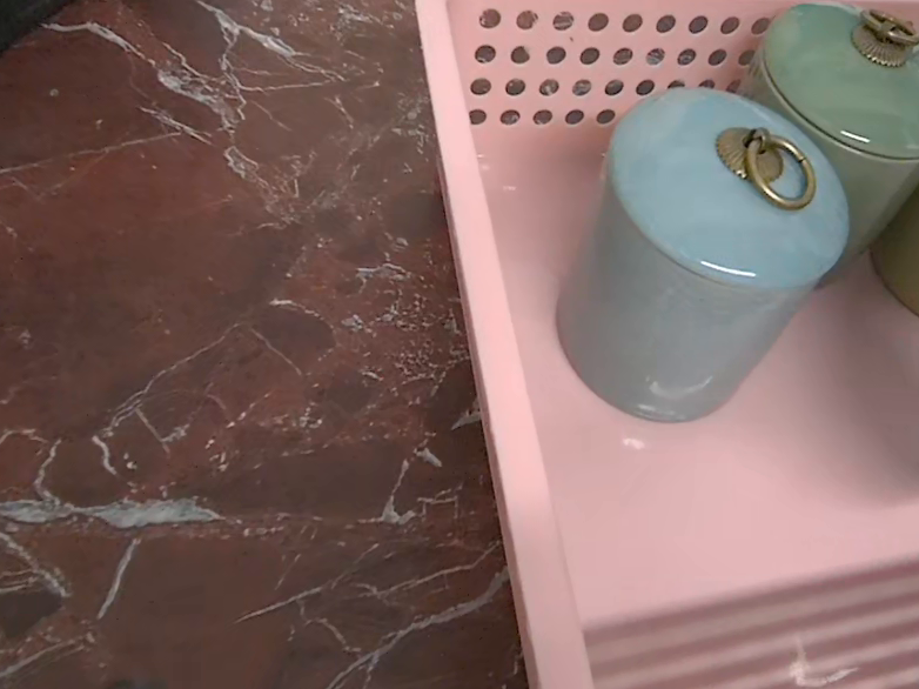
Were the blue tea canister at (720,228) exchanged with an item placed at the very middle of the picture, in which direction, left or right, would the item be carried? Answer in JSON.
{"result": "right"}
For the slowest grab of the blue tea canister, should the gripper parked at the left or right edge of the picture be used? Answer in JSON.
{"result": "left"}
